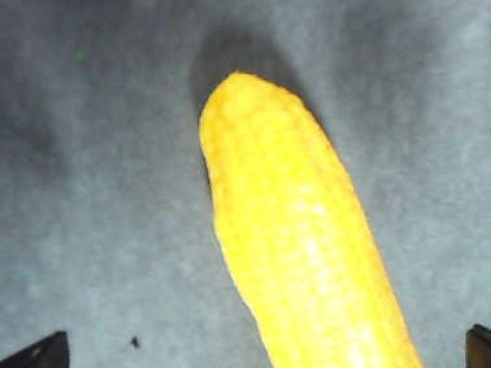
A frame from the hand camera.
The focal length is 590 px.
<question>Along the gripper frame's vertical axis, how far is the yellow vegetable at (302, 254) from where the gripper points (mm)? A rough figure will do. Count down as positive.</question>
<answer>-8</answer>
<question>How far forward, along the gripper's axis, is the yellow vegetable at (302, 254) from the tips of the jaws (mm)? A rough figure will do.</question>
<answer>35</answer>
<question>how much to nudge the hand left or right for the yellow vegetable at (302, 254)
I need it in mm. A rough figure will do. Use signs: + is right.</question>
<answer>+9</answer>
